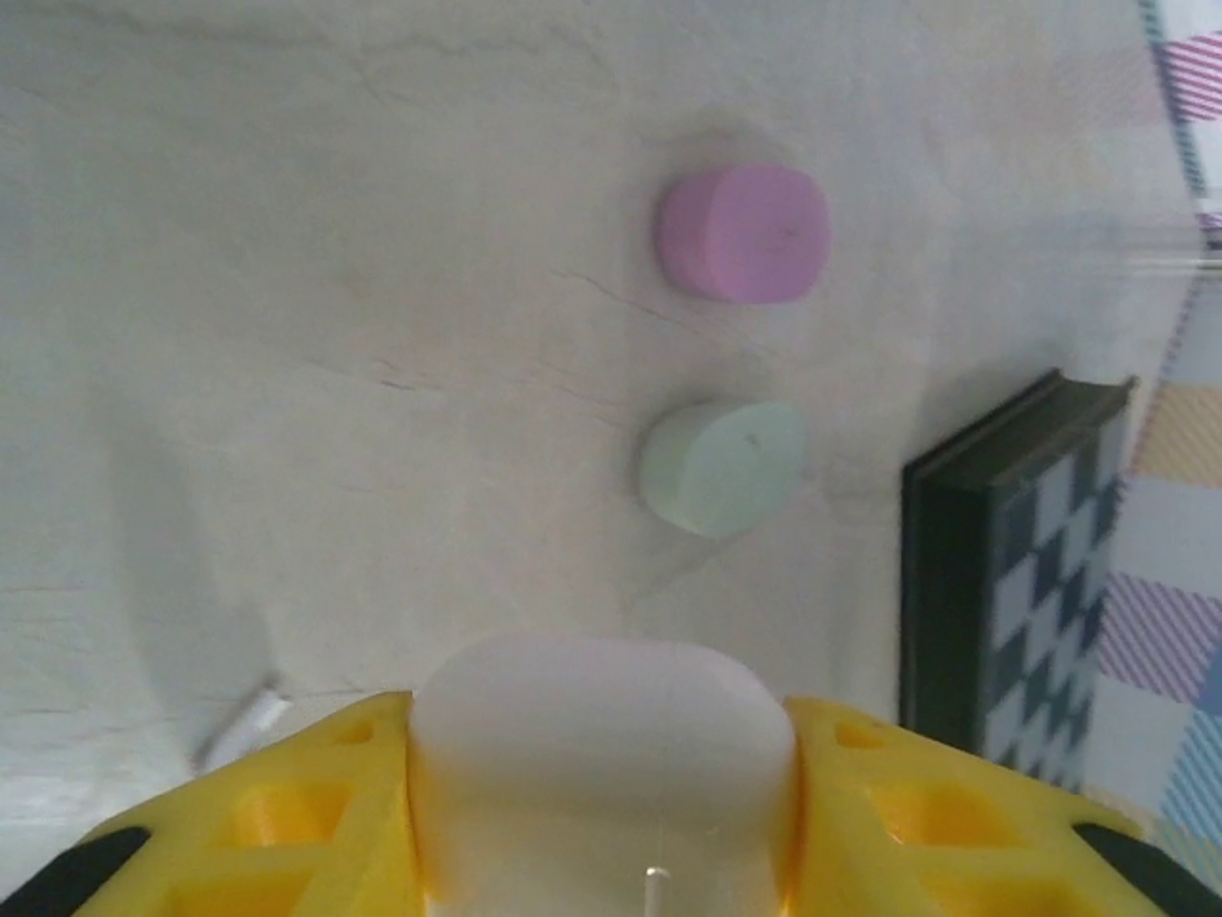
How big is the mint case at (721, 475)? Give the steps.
Actual size: about 4.3 cm
Endpoints: (719, 401), (723, 537)
Size in the image = sqrt((723 - 719)^2 + (537 - 401)^2) = 136 px
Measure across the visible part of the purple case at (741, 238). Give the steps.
Actual size: about 3.9 cm
Endpoints: (741, 165), (741, 302)
Size in the image = 302 - 165 = 137 px
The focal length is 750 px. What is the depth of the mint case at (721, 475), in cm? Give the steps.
Distance from the camera = focal length * actual size / size in the image = 750 * 4.3 / 136 = 23.7 cm
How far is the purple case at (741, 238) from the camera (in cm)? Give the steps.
Distance from the camera = focal length * actual size / size in the image = 750 * 3.9 / 137 = 21.4 cm
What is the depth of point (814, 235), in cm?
23.8
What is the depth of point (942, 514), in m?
0.349
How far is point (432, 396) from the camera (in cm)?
19.2
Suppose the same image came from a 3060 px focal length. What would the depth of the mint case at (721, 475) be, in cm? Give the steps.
Distance from the camera = focal length * actual size / size in the image = 3060 * 4.3 / 136 = 96.8 cm
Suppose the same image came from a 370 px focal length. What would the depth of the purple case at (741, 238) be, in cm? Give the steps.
Distance from the camera = focal length * actual size / size in the image = 370 * 3.9 / 137 = 10.5 cm
